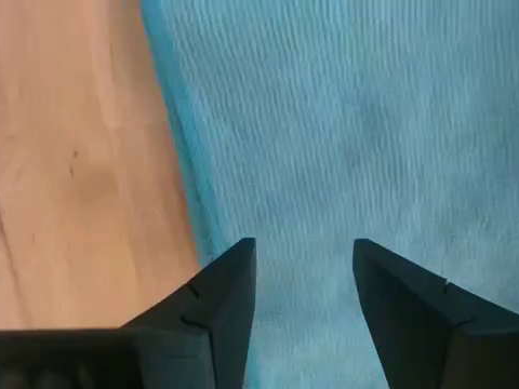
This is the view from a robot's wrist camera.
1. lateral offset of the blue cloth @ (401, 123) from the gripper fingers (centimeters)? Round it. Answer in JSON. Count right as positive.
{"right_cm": 3}
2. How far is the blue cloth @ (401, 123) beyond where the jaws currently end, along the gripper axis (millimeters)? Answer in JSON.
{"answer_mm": 25}
